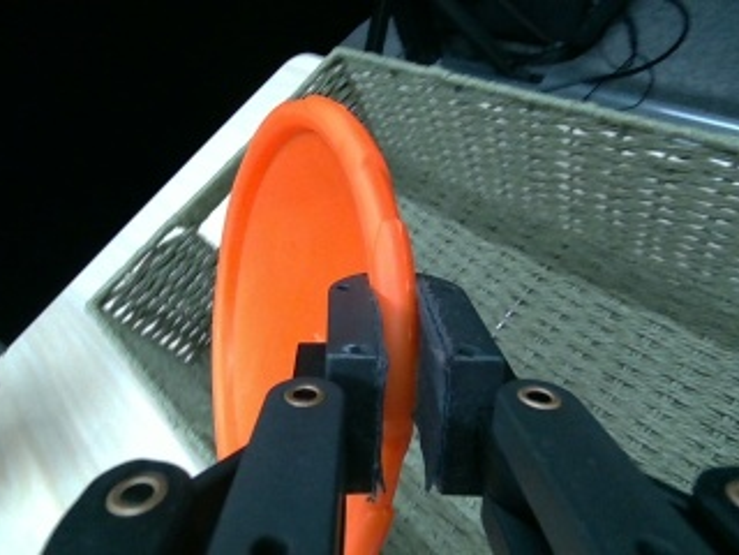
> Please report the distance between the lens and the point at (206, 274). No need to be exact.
Estimated at 0.38m.
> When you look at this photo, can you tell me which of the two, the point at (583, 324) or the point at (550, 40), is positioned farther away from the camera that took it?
The point at (550, 40) is further away.
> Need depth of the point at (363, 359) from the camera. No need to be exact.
Somewhere near 0.07m.
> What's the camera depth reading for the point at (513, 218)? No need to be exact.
Around 0.38m.
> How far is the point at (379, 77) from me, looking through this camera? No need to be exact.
0.36m, roughly.
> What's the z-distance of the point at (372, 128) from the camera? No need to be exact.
That's 0.42m.
